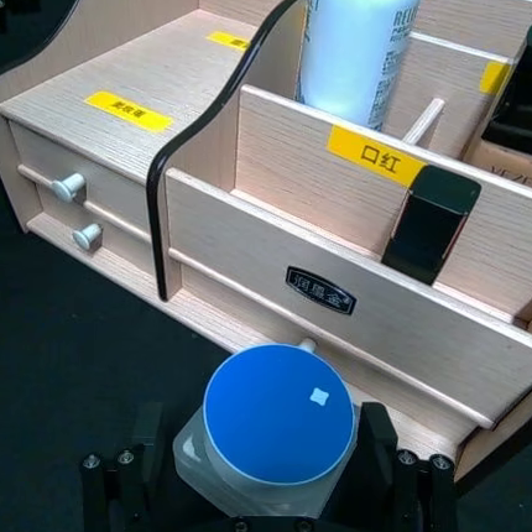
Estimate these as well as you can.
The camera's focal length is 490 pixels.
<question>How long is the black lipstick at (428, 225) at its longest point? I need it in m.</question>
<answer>0.038 m.</answer>
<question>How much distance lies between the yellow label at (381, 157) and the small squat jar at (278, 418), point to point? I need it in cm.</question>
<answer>11.5 cm.</answer>
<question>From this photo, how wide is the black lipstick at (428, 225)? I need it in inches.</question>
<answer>0.7 in.</answer>
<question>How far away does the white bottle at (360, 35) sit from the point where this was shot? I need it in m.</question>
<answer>0.189 m.</answer>
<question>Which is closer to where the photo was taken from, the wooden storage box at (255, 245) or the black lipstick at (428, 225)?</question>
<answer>The black lipstick.</answer>
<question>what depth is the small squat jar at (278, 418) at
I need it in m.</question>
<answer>0.169 m.</answer>
